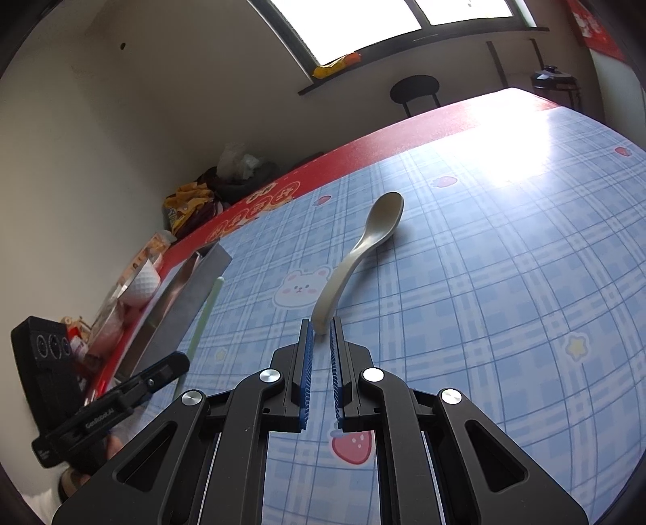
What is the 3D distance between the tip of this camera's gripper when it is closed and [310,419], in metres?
0.058

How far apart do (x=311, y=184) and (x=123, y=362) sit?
443mm

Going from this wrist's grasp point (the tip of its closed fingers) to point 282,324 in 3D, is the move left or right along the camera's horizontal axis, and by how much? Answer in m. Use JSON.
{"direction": "left", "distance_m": 0.033}

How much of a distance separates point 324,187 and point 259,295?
21.8 centimetres

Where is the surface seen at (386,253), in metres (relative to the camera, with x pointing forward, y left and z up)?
(0.207, -0.058, 0.013)

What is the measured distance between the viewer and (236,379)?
193 millimetres

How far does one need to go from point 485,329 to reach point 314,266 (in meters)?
0.170

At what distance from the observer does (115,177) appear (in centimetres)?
82.7

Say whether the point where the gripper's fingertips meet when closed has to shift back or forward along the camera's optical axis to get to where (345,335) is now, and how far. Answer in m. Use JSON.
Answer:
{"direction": "forward", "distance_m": 0.042}

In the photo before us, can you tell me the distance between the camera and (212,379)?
0.686 feet

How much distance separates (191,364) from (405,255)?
0.828 ft

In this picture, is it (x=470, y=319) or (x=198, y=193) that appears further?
(x=198, y=193)

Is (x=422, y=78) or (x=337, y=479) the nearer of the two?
(x=337, y=479)

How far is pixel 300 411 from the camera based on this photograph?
2.68 inches

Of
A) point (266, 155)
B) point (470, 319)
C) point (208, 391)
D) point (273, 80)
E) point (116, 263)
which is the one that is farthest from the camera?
point (266, 155)

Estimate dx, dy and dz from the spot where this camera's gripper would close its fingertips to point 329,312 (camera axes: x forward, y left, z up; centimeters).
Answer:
(4.9, -0.6, 0.5)

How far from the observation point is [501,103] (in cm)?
29.9

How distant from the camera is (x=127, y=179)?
2.912ft

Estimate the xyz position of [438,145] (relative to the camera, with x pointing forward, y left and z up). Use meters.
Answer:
(0.299, -0.172, 0.178)

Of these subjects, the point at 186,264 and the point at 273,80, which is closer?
the point at 186,264

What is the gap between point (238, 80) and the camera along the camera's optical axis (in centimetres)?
98.4

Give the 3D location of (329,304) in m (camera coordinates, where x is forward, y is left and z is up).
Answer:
(0.178, -0.008, -0.026)

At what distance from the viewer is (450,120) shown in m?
0.343

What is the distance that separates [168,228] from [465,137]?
124.0cm

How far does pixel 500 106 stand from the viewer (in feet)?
0.969

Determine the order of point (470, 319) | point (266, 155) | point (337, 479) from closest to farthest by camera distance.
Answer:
1. point (337, 479)
2. point (470, 319)
3. point (266, 155)

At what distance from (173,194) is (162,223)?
17.1 cm
